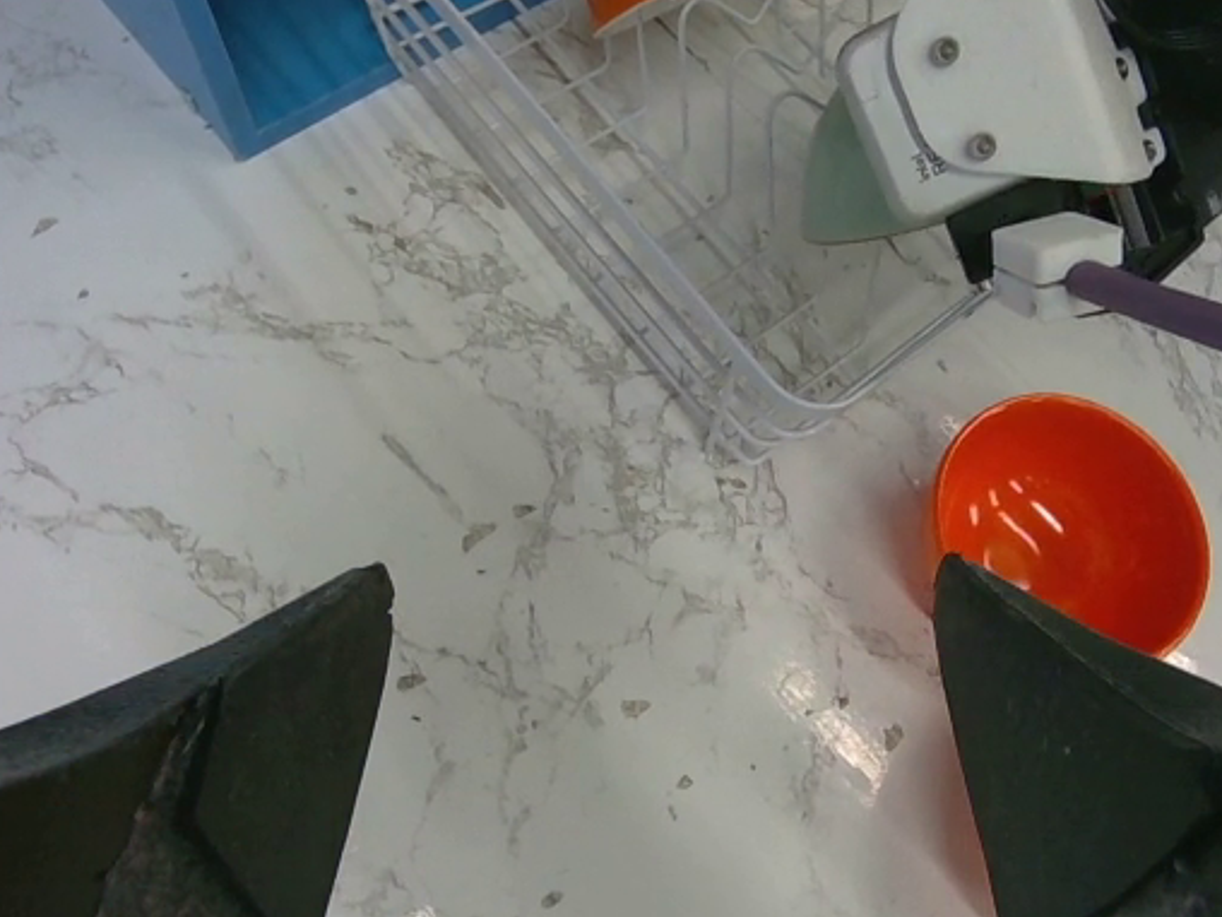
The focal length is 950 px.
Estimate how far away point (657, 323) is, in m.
0.421
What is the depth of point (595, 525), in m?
0.386
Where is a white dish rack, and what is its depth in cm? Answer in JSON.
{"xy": [643, 145], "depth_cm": 45.4}
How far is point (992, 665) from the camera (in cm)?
12.1
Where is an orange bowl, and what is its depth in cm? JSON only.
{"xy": [1059, 499], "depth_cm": 39.3}
